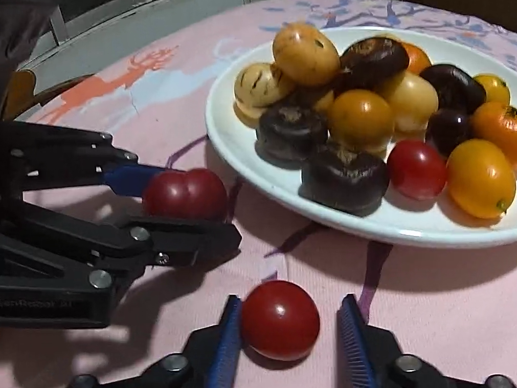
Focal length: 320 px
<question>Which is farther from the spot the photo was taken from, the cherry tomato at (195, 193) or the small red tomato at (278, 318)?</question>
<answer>The cherry tomato</answer>
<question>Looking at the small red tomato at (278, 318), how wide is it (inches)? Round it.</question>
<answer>1 inch</answer>
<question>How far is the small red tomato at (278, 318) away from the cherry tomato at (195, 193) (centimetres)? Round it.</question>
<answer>6 centimetres</answer>
